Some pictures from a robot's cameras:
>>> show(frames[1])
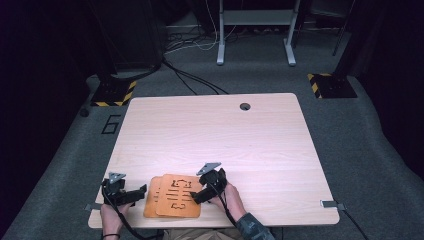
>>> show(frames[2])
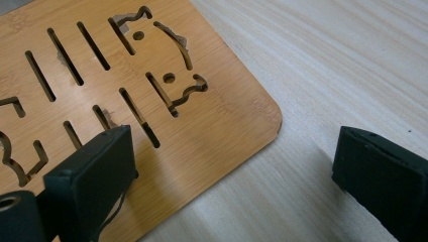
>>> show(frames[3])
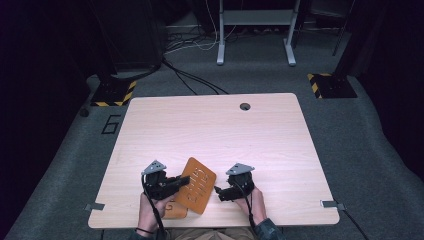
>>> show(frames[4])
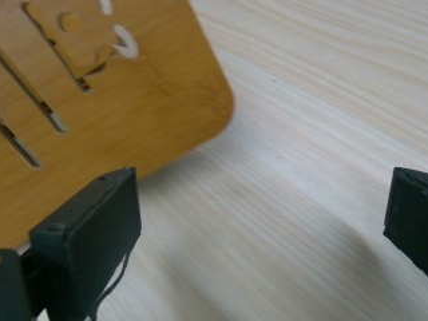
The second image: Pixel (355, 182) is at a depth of seventy-five millimetres.
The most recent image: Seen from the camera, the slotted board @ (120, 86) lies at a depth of one hundred nine millimetres.
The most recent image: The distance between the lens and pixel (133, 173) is eighty-five millimetres.
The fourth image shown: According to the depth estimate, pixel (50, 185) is one hundred seven millimetres from the camera.
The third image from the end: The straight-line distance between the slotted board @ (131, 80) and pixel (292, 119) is eighty-three millimetres.
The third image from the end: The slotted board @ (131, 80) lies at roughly one hundred ten millimetres from the camera.
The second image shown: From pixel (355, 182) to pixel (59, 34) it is one hundred fifty-four millimetres.
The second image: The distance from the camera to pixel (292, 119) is one hundred ten millimetres.
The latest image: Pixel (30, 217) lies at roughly one hundred six millimetres from the camera.
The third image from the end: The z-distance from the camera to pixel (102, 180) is sixty-four millimetres.
